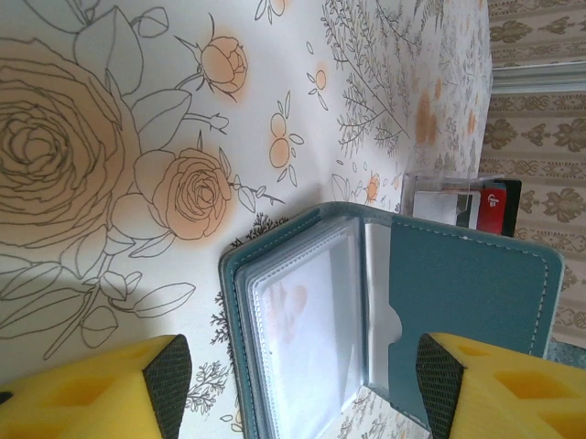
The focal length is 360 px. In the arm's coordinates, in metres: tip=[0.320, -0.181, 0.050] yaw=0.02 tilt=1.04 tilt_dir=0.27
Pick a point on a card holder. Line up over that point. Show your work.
Card holder: at (467, 293)
Going straight down, the gripper lands at: (203, 316)
Gap right in the picture ≈ 0.061 m
Gap up in the picture ≈ -0.001 m
Picture right, in the arm's axes = (cos(yaw), sin(yaw)) = (cos(0.02), sin(0.02)) = (1.000, 0.020)
Picture up, in the arm's axes = (-sin(yaw), cos(yaw)) = (-0.020, 1.000)
Move = gap right × picture right + gap up × picture up = 0.061 × (1.000, 0.020) + (-0.001) × (-0.020, 1.000) = (0.061, 0.000) m
Goal = tip + move = (0.320, -0.181) + (0.061, 0.000) = (0.381, -0.181) m
Distance to move = √(0.061² + 0.000²) = 0.061 m
Lined up to begin with (within 0.02 m)? 0.061 ≥ 0.02, so no
